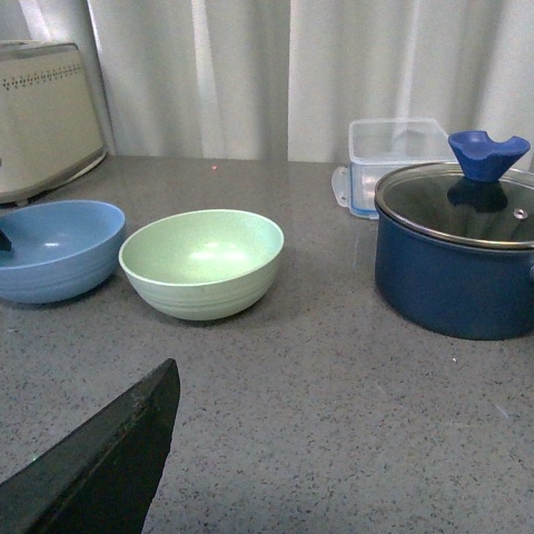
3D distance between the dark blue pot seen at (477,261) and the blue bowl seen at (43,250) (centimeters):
39.7
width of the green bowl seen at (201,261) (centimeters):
12.1
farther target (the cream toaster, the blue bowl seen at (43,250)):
cream toaster
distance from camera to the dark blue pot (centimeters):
29.9
